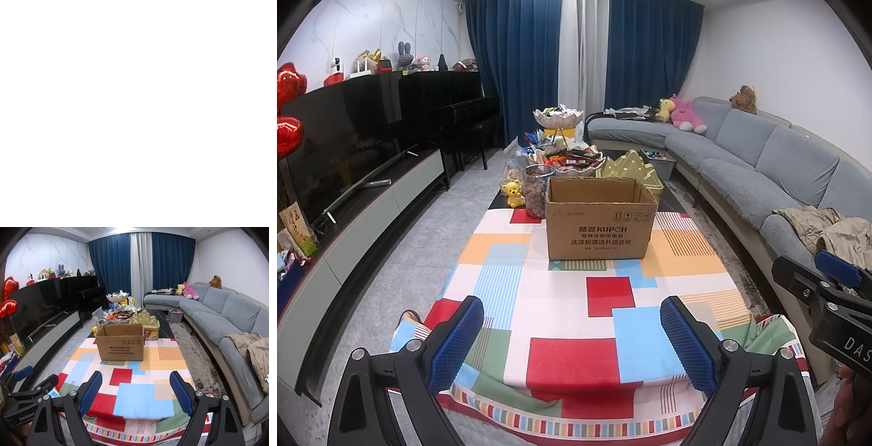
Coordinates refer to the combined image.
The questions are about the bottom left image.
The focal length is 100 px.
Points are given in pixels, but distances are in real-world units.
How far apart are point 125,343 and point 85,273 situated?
2.781m

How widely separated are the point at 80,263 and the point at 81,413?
3.236m

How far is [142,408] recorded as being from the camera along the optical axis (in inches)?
12.95

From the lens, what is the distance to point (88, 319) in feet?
7.517

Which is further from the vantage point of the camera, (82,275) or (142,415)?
(82,275)

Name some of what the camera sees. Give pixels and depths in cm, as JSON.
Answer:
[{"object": "gold tin", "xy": [148, 326], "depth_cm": 64.7}, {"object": "patchwork cloth", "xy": [146, 402], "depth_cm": 34.9}]

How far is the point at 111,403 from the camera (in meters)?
0.348

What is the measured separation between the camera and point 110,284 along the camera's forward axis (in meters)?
2.487

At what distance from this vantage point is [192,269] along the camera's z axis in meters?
2.074

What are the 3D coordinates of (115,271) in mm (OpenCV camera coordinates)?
(-548, -1925, 2274)

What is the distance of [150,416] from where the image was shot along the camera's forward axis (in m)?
0.300

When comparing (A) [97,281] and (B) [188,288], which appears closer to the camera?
(B) [188,288]

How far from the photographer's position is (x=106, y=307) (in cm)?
280.0

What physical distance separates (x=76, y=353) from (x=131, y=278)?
2.504 m

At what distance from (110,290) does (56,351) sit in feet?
6.970

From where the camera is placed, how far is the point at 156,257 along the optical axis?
200.3 centimetres

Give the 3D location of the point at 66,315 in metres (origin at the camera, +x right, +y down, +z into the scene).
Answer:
(-1.263, -0.505, 1.531)

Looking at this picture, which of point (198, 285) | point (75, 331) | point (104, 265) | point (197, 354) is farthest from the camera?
point (104, 265)
